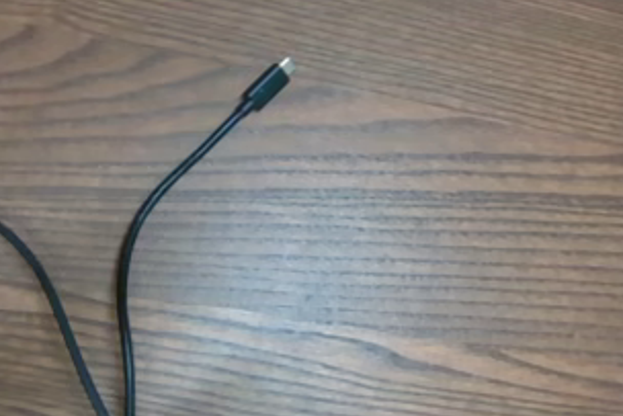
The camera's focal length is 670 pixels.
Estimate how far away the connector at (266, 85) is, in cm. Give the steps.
Real size ≈ 3.0 cm
Edge pixels: (250, 103), (290, 62)
Apparent size = √((290 - 250)² + (103 - 62)²) = 57 px
Distance = focal length × real size / apparent size = 670 × 3.0 / 57 = 35.3 cm
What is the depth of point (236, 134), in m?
0.33
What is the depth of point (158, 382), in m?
0.30
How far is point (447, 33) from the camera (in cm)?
36.0
